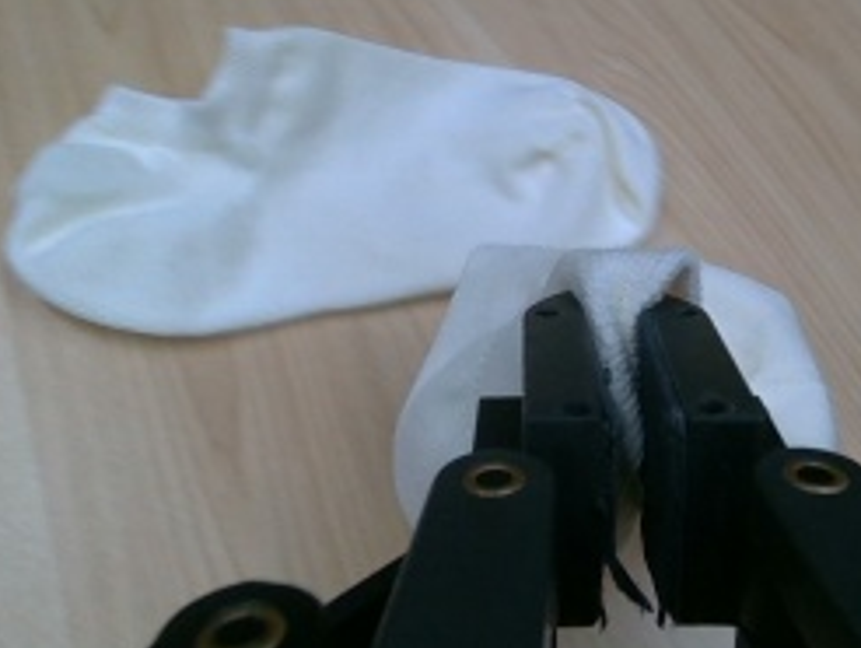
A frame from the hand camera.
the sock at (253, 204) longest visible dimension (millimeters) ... 181
